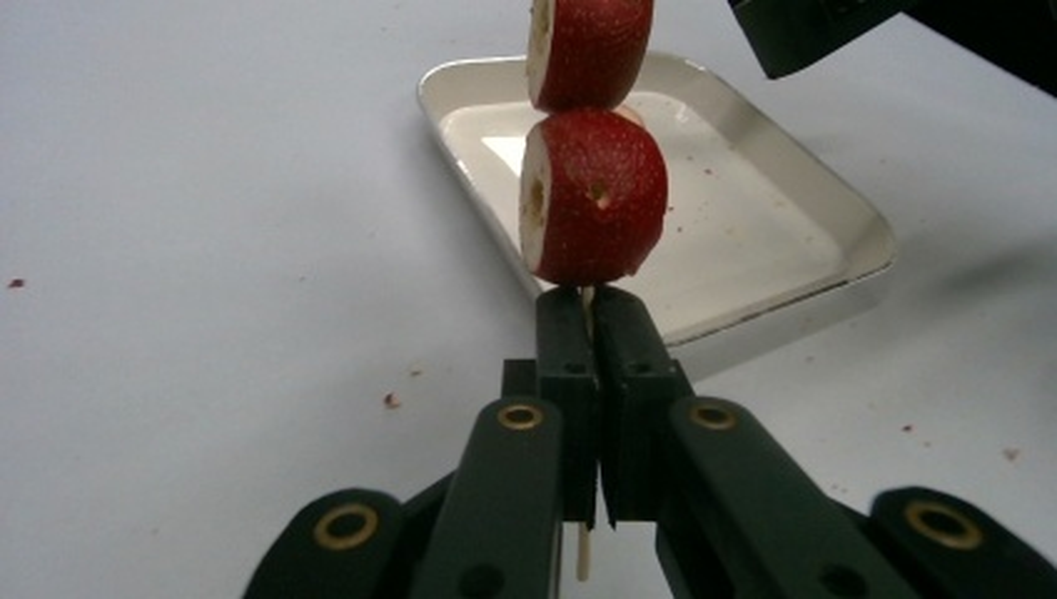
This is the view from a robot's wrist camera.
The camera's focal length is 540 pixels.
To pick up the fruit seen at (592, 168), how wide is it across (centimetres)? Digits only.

2.7

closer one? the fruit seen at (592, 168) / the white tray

fruit

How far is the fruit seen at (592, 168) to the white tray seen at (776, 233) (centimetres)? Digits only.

15.6

